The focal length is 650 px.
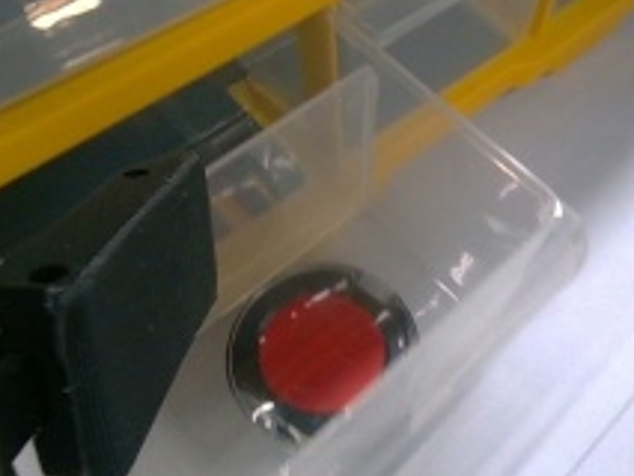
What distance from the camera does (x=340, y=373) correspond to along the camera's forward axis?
20.8cm

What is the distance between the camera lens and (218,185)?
0.573 ft

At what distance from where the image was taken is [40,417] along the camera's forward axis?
7.7 cm

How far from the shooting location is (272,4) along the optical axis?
0.17 metres

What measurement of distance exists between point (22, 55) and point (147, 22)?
2.7 centimetres

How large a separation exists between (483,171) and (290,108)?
100 mm

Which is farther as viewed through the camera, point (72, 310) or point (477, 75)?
point (477, 75)

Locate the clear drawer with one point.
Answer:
[394, 290]

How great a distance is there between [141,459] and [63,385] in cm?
16.9

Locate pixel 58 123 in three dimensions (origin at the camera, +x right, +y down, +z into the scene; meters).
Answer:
(-0.056, -0.025, 0.153)

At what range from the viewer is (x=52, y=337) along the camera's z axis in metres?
0.07

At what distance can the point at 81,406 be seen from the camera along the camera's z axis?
75 millimetres

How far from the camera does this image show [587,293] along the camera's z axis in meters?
0.25

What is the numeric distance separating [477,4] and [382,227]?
9.5 centimetres

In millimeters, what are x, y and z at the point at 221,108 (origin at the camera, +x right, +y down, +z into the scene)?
(-37, -53, 274)

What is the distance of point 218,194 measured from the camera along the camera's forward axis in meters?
0.18

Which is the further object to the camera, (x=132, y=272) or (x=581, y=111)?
(x=581, y=111)

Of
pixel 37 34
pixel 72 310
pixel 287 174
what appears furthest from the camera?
pixel 287 174
